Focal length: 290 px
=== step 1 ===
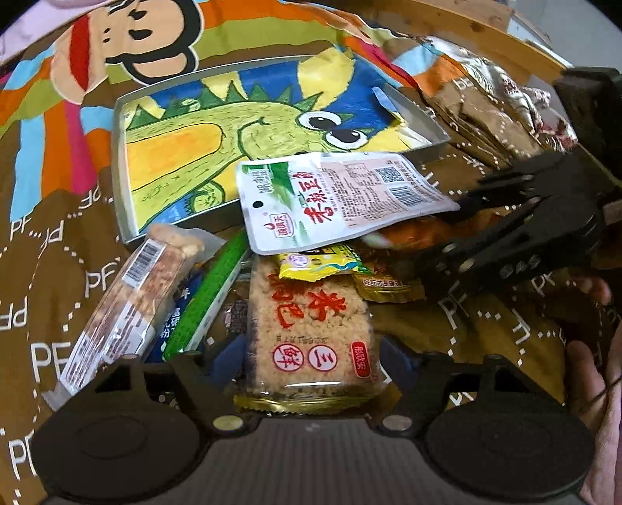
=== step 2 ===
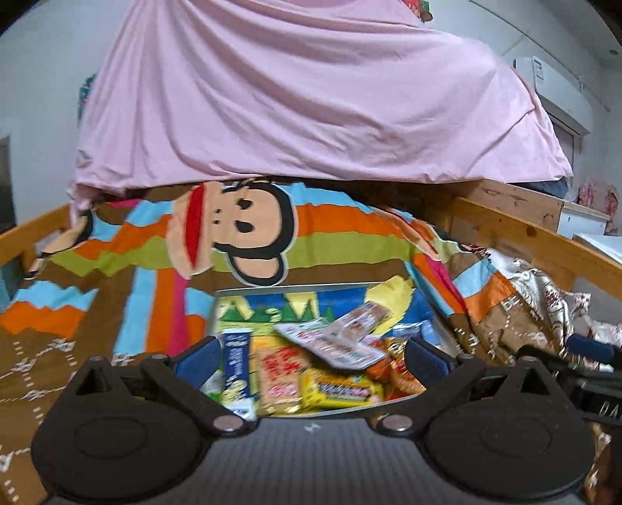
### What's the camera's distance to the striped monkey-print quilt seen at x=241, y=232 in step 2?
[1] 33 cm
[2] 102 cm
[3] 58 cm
[3]

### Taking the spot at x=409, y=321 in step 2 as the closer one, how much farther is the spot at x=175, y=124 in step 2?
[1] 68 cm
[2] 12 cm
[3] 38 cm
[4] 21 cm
[4]

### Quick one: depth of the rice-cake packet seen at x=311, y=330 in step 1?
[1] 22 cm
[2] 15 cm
[2]

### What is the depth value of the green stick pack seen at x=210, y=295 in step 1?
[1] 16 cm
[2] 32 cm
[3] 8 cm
[1]

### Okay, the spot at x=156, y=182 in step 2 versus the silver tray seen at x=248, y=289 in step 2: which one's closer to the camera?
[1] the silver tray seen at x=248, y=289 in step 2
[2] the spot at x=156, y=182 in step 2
[1]

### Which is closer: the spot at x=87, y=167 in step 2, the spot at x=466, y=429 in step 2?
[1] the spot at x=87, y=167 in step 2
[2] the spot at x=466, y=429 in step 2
[2]

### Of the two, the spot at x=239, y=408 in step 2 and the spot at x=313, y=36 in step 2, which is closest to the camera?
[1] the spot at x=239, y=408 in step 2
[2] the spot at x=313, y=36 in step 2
[1]

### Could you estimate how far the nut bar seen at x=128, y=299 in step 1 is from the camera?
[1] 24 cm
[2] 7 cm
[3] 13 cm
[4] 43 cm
[3]

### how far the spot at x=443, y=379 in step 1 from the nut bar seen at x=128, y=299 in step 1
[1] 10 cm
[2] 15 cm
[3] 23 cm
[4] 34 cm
[2]

